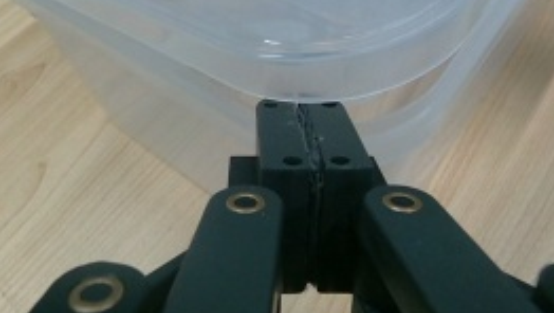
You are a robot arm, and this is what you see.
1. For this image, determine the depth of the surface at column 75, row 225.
Looks like 8.5 inches.
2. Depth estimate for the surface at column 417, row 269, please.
2.5 inches.
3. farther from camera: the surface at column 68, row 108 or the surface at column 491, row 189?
The surface at column 68, row 108 is deeper.
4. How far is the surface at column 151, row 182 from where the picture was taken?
Around 8.8 inches.
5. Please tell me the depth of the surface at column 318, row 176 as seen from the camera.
It's roughly 3.5 inches from the lens.
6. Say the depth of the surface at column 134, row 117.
9.2 inches.
